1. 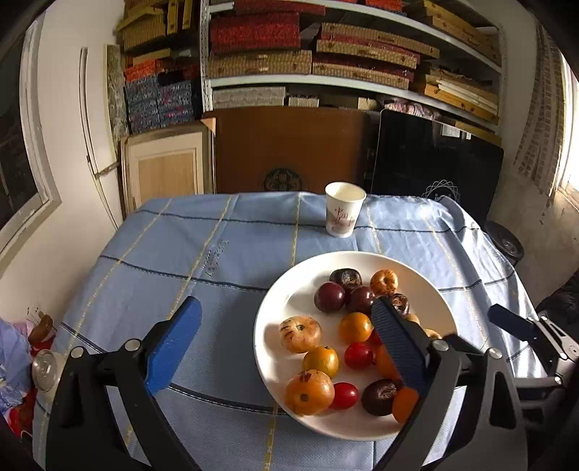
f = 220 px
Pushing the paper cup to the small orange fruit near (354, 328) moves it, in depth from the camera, closer
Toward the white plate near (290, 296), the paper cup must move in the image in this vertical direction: down.
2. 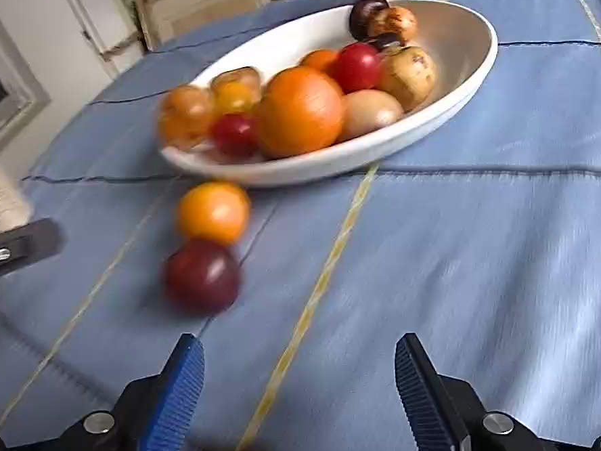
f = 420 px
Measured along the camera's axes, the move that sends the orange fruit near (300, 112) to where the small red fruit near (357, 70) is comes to 3.1 cm to the right, 3.5 cm up and 2.9 cm forward.
